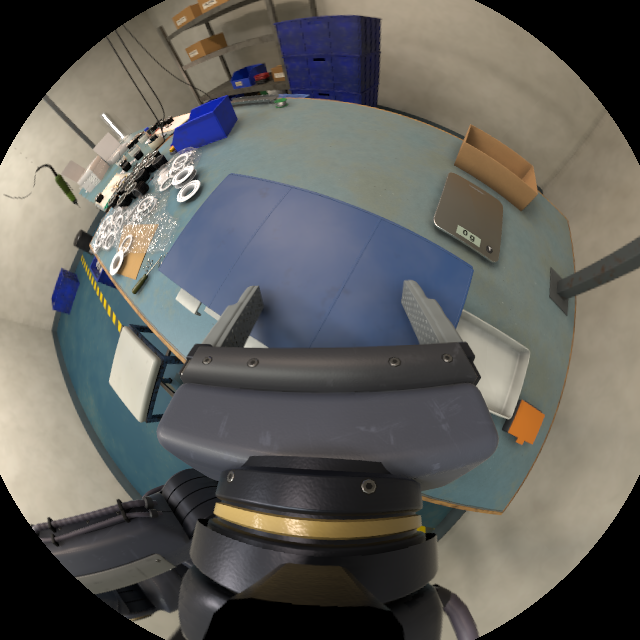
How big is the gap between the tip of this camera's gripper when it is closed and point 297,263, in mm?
42

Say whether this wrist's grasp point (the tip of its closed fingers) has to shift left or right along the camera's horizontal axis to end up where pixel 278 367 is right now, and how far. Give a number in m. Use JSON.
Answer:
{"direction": "left", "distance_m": 0.023}

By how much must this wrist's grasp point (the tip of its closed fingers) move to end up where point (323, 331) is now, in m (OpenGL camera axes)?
(-0.006, -0.030, -0.002)

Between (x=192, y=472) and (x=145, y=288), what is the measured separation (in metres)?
0.49

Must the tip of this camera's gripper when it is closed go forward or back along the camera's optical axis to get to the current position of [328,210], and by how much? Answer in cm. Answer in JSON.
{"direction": "forward", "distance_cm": 2.3}

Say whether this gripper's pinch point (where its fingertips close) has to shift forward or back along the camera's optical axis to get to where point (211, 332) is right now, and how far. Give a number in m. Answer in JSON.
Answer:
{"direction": "back", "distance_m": 0.049}

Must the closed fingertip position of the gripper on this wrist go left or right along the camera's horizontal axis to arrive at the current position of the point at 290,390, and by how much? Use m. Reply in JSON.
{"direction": "left", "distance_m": 0.018}

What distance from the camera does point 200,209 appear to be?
207mm

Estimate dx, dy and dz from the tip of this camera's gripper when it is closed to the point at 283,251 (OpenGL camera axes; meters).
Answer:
(-0.041, 0.040, -0.019)

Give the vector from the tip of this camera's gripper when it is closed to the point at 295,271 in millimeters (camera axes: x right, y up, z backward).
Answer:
(-29, 20, -14)

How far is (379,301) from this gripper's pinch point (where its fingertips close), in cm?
3.9

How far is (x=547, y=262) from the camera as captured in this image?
326 mm

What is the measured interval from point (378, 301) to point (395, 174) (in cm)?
43.3

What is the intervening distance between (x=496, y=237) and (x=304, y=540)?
21.65 inches

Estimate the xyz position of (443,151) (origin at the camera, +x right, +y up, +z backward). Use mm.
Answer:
(364, 496, -417)

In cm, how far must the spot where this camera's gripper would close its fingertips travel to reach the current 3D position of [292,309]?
3.4

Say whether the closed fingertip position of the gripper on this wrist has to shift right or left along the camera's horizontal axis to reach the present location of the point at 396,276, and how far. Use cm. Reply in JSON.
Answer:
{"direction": "right", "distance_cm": 5.5}

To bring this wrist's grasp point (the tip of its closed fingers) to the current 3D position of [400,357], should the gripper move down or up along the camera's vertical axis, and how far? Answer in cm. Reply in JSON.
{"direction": "down", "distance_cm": 3.4}

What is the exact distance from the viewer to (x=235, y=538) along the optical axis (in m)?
0.02

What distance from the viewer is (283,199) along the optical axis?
194 millimetres
